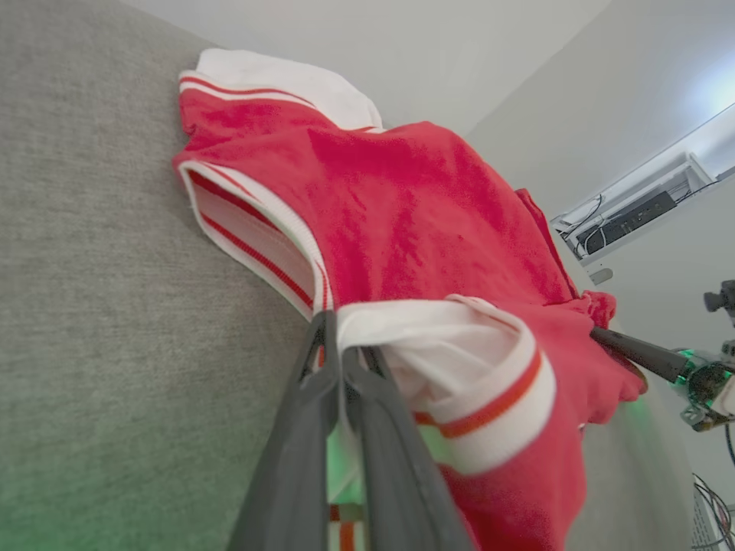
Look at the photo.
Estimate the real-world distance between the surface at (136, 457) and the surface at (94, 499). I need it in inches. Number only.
0.5
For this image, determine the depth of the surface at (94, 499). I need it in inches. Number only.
3.4
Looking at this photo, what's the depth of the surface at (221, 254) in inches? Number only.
5.6
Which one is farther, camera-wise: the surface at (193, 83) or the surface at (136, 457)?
surface at (193, 83)
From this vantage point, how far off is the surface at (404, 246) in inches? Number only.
8.4
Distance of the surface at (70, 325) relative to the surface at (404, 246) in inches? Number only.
6.1
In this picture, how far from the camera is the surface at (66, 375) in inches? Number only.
3.7
